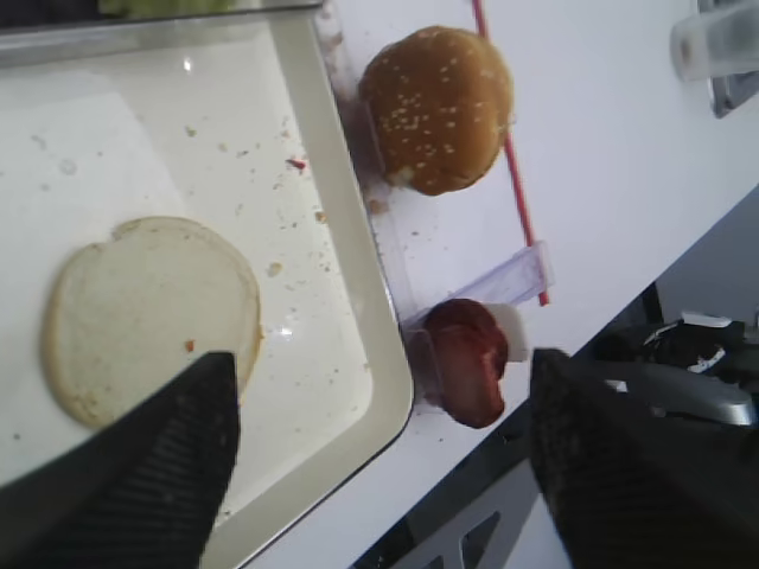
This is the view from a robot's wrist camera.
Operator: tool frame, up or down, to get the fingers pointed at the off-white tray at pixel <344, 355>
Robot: down
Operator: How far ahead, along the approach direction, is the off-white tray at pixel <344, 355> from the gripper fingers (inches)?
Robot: 7.2
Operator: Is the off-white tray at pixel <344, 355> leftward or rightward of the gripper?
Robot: left
